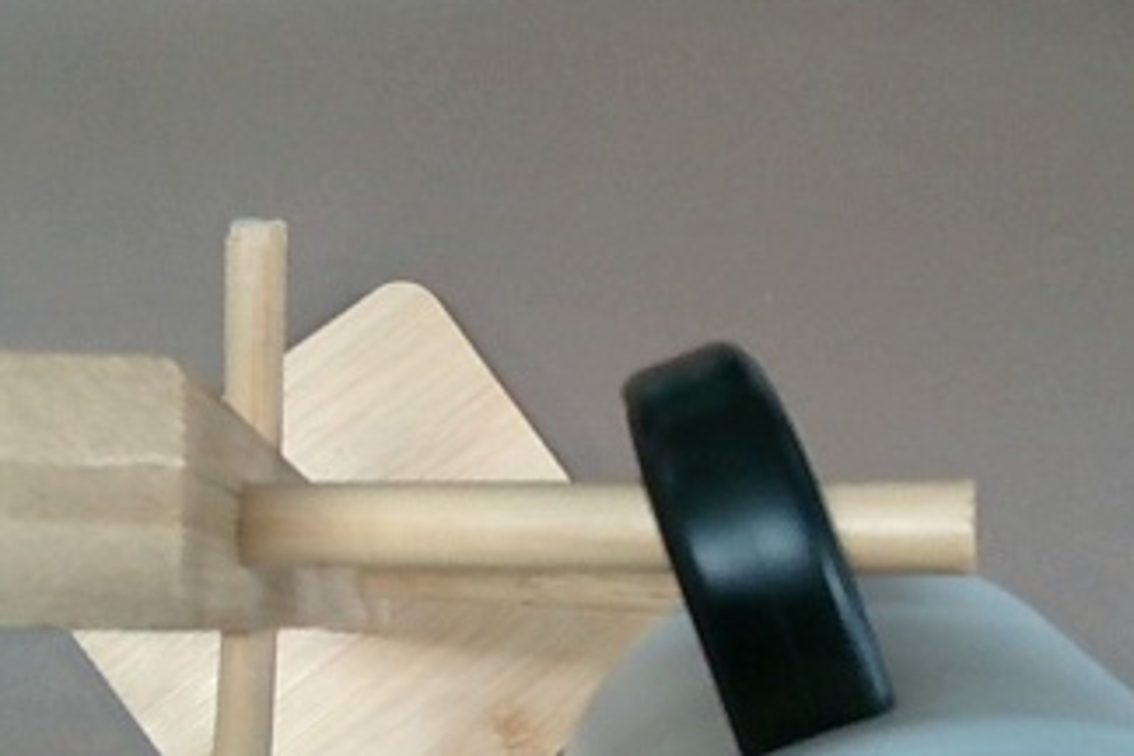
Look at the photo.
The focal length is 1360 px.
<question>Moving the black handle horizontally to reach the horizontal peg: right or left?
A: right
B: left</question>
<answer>B</answer>
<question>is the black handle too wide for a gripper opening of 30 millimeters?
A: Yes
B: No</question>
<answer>B</answer>
